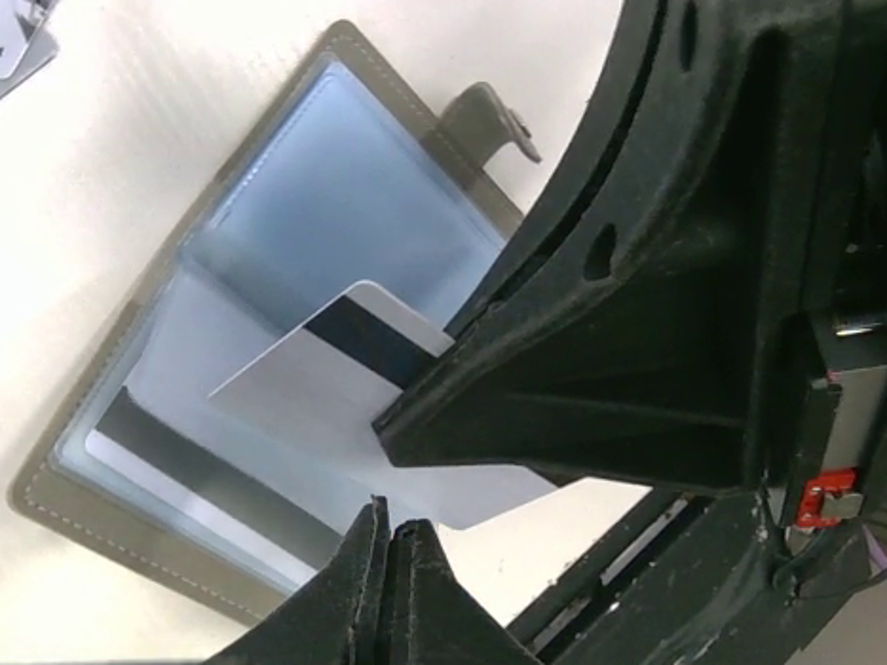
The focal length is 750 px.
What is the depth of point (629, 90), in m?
0.105
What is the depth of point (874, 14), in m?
0.072
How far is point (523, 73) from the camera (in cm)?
23.8
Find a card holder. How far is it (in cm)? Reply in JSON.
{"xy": [185, 464], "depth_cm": 21.2}
